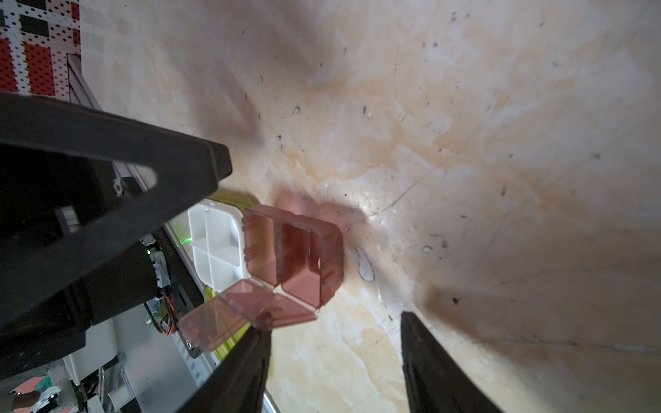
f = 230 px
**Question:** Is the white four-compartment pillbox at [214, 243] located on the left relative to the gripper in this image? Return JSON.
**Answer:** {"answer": true}

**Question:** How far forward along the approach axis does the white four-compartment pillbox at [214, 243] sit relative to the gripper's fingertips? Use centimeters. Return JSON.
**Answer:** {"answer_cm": 7.0}

